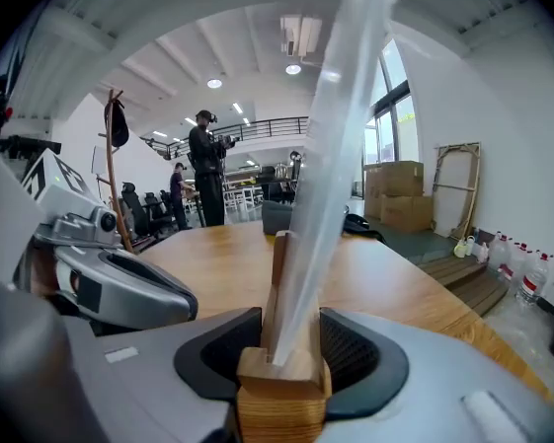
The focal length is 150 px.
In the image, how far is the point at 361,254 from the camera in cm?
33.9

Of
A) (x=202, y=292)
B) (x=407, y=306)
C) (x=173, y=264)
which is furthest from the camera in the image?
(x=173, y=264)

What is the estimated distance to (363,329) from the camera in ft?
0.192

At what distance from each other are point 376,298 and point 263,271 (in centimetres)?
23.7

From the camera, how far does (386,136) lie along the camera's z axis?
9.347ft

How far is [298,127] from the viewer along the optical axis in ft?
16.789

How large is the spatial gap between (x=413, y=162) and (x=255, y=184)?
199.0cm

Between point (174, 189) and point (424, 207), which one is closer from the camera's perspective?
point (424, 207)

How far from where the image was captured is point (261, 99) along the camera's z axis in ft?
15.468

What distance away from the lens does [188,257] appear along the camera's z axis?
1.521 ft

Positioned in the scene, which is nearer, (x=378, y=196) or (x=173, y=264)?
(x=173, y=264)

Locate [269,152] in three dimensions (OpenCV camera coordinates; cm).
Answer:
(-32.1, -258.5, 537.0)

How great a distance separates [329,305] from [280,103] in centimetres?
642.3

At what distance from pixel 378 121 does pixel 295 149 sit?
9.728 ft

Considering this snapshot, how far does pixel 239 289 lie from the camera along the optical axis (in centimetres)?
27.3

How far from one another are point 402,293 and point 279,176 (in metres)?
1.780

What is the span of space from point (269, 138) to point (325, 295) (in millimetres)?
5985

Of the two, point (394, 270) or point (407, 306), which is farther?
point (394, 270)

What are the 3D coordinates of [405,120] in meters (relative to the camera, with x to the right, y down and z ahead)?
(2.530, -2.132, 2.105)

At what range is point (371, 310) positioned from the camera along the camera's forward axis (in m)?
0.173

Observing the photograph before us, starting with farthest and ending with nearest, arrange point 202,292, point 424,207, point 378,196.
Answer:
point 378,196 > point 424,207 > point 202,292

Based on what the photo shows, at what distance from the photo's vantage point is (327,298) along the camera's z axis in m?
0.217

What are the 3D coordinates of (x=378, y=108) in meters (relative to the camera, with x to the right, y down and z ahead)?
(2.432, -2.903, 2.755)
